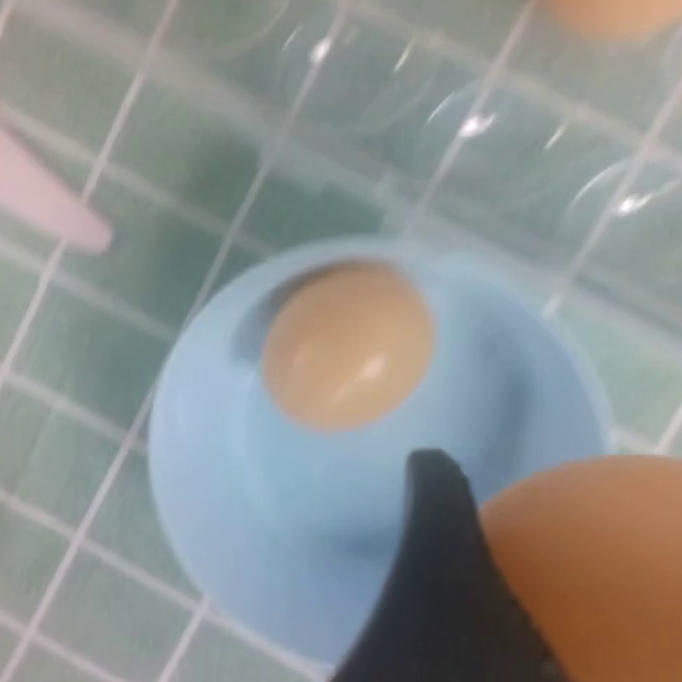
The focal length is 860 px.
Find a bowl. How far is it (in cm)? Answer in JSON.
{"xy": [229, 513], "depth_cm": 25.6}
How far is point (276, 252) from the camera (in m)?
0.27
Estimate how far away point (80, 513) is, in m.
0.29
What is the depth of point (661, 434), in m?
0.26
